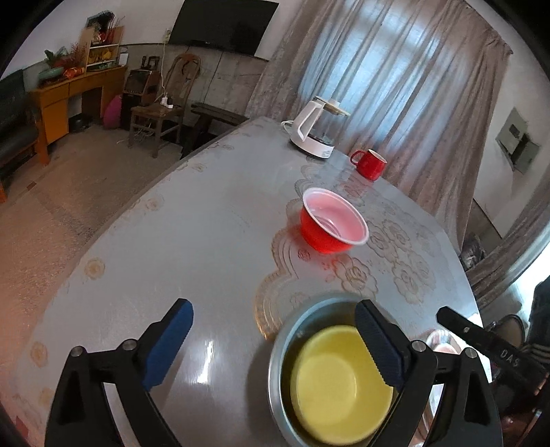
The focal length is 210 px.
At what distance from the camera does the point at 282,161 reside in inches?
19.19

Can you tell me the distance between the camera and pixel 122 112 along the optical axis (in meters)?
1.625

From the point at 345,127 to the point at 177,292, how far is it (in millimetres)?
1854

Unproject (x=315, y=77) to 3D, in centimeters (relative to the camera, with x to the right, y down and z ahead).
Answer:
(35.0, -136.1, 136.3)

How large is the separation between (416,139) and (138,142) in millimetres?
2697

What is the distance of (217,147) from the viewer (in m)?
0.422

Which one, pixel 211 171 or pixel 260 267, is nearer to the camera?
pixel 260 267

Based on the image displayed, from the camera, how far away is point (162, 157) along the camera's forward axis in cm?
171.0

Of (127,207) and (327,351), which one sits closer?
(327,351)

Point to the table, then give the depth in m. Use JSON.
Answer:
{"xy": [206, 241], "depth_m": 0.252}

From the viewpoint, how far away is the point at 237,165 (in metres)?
0.398

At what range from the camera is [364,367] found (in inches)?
7.43

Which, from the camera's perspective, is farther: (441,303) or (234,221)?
(441,303)

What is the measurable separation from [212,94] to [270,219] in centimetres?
207.2

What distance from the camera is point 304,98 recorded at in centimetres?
151.6

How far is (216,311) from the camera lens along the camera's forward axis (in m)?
0.200

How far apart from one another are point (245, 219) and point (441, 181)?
1.944m

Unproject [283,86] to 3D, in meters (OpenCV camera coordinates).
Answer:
(0.081, -1.335, 1.477)
